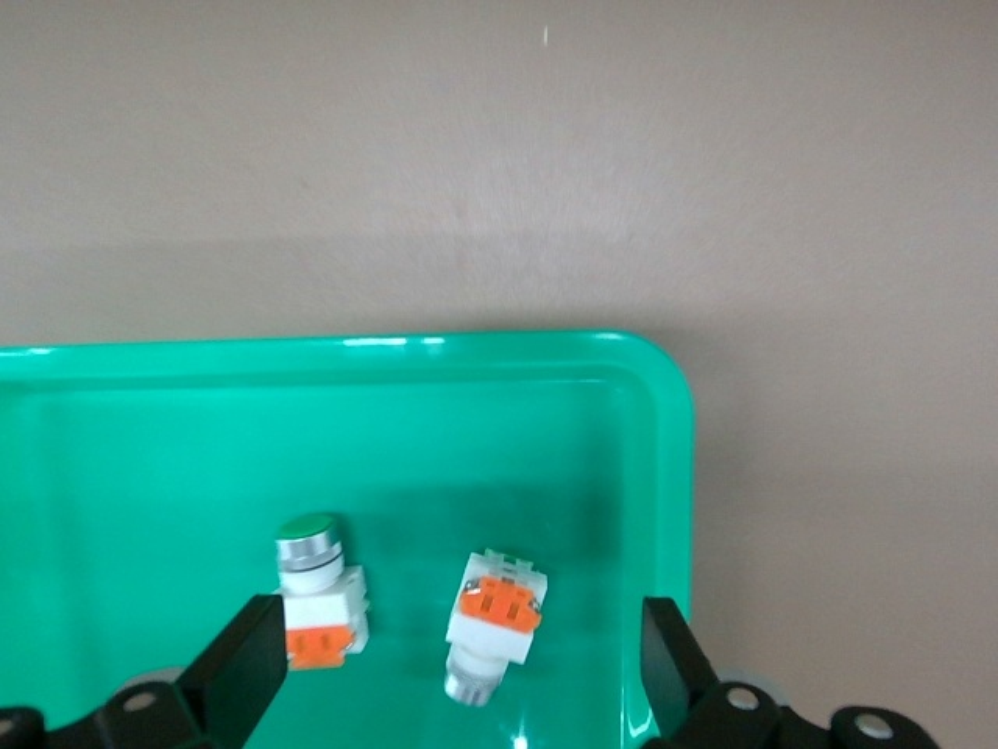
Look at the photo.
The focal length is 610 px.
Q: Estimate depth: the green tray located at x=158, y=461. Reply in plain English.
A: 11.2 inches.
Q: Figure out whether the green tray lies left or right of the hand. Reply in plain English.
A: left
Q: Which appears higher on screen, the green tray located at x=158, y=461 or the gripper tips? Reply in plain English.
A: The green tray located at x=158, y=461 is higher in the camera image.
